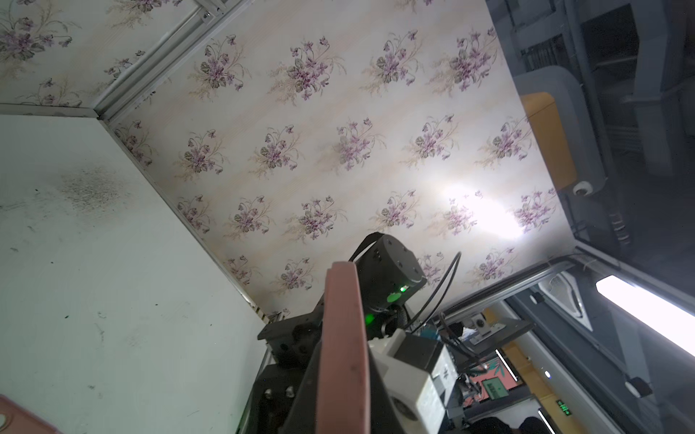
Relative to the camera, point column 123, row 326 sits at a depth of 17in.
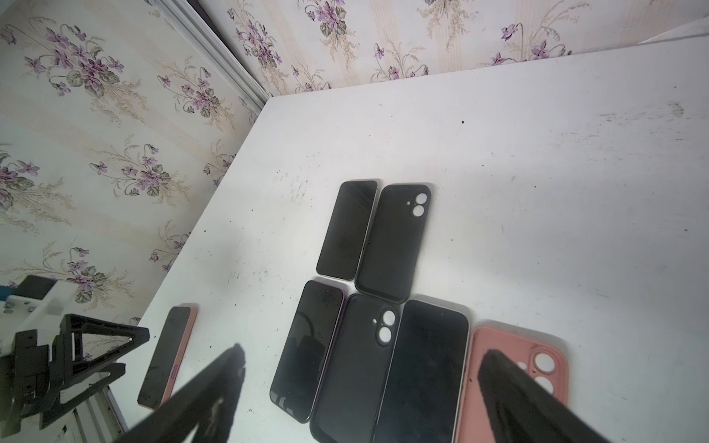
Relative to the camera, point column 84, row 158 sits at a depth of 19in.
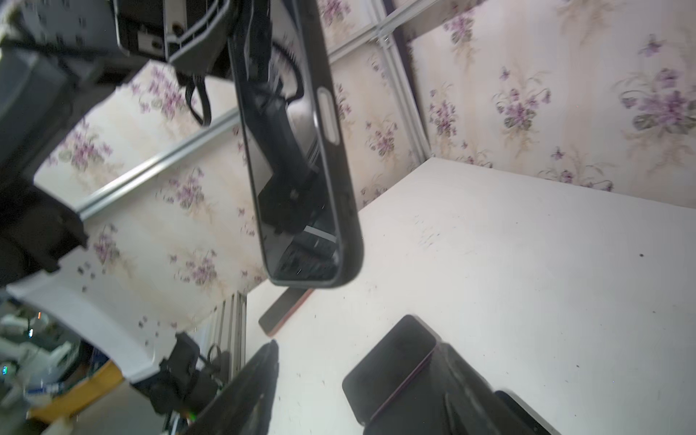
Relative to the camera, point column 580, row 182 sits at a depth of 18in.
